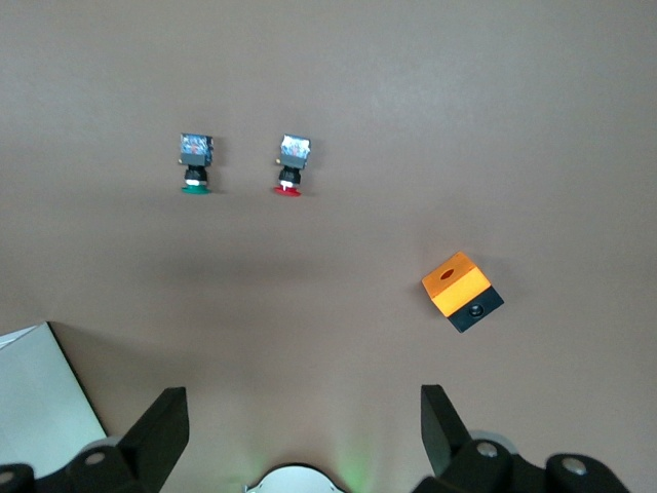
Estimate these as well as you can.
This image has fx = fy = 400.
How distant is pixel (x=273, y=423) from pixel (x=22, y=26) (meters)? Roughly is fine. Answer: 0.67
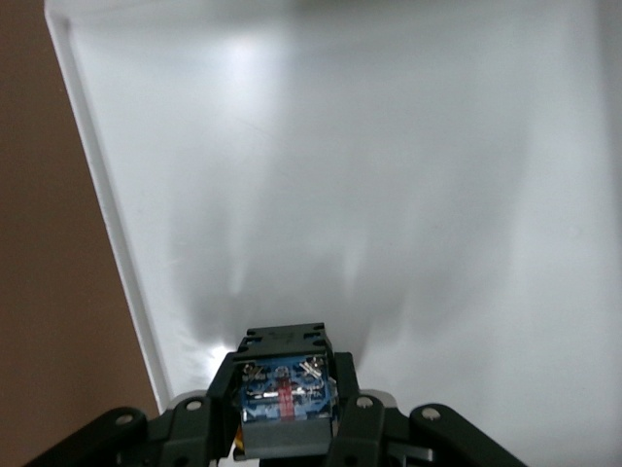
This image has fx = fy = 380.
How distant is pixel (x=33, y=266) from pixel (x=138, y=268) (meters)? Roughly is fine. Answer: 0.20
